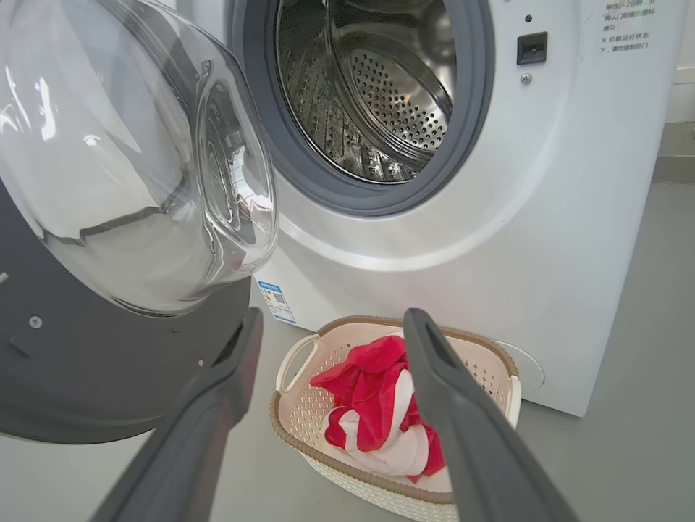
**how far is the cream basket near (293, 413) from the washing machine near (583, 238) in real life
I need it in mm. No need to be exact. Digits only.**
388

**Which object has the greater depth, the surface at (500, 17) or the cream basket near (293, 413)?**
cream basket near (293, 413)

**If I'm looking through this camera, how far away is the washing machine near (583, 238)? I need it in mm. No need to be exact. Digits only.**
340

